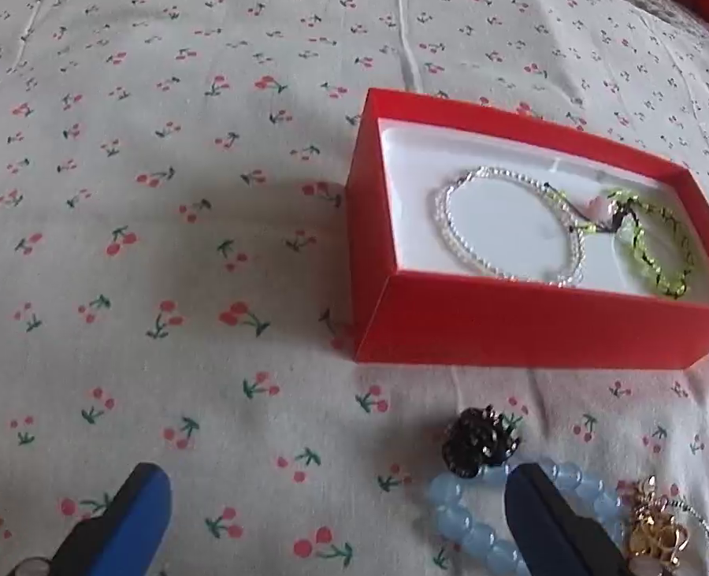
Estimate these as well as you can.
Distance of pixel 331,230 from the lens, in cm? No need to be exact.
20
Distance of pixel 411,520 from the lens, in cm? No need to be exact.
15
Distance of pixel 240,337 from the lens, in cm? No need to be exact.
17
Distance of pixel 659,235 from the lens, in cm? No need to be exact.
20
Distance of pixel 266,237 from the lens, in cm? No need to be exact.
20
